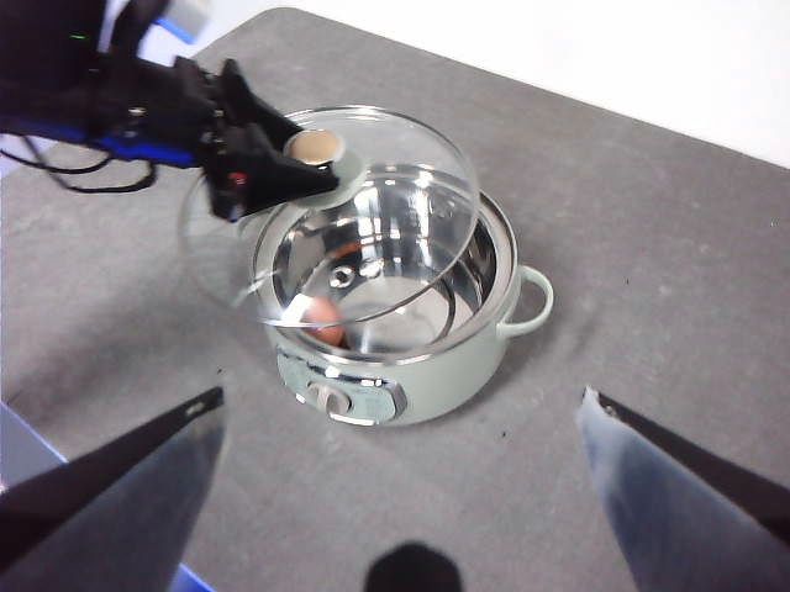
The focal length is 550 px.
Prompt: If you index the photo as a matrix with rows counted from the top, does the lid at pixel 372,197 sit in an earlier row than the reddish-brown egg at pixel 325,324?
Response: yes

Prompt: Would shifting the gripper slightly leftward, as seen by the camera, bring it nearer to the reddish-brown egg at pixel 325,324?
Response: yes

